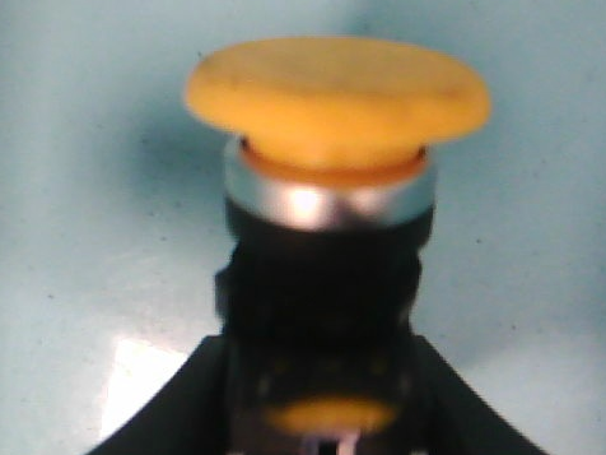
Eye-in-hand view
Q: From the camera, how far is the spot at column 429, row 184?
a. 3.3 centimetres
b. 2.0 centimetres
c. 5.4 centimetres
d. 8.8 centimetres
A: d
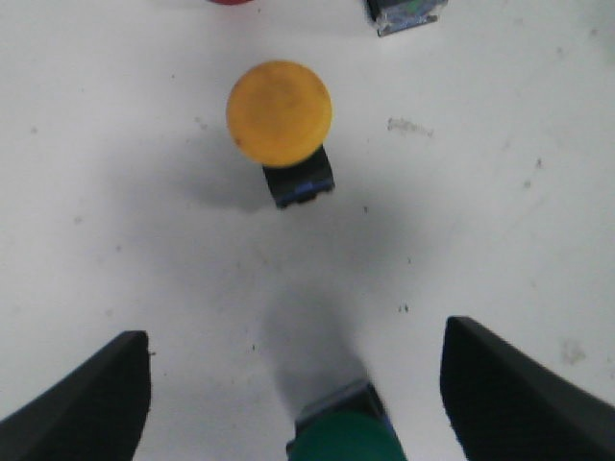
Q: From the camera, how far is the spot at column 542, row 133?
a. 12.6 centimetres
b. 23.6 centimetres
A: b
